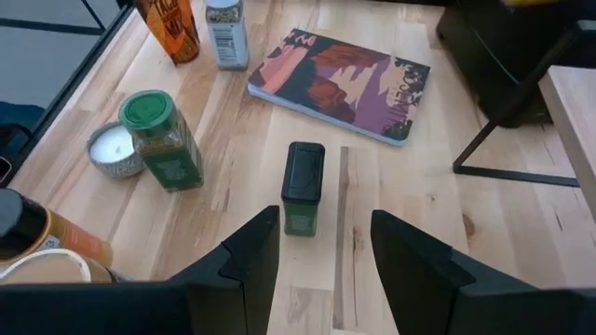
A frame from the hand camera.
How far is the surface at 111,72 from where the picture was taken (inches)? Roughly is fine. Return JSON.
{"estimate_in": 17}
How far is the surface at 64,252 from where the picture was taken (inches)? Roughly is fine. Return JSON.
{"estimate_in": 7}
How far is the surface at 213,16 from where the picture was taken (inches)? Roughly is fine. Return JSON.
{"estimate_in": 14}
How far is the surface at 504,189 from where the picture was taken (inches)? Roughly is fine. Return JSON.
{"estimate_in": 13}
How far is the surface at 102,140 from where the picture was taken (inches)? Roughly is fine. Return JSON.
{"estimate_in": 13}
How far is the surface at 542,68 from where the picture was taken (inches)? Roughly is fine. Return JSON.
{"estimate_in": 9}
